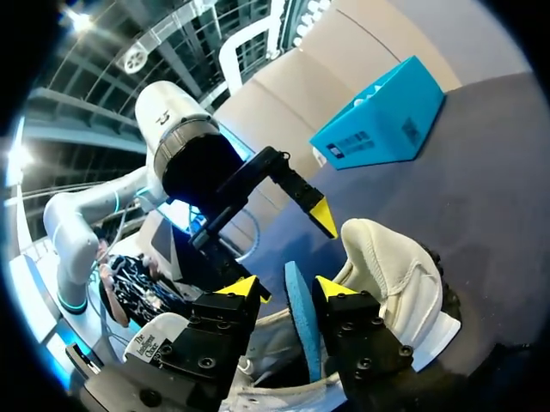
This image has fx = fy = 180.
**Question:** please estimate depth for the surface at x=193, y=291
Use inches. Number only.
**Answer:** 83.9

**Question:** Of the surface at x=393, y=249 and the surface at x=297, y=184, which lies nearer to the camera?
**Answer:** surface at x=393, y=249

**Question:** Does the surface at x=326, y=210 lie farther from the camera than the surface at x=318, y=58?
**Answer:** nope

**Question:** Is the surface at x=255, y=60 or is the surface at x=317, y=192 the farther one from the camera?
**Answer:** surface at x=255, y=60

**Question:** I'm wondering how far the surface at x=326, y=210 is from the surface at x=255, y=60. Use inches. Number only.
**Answer:** 237.1

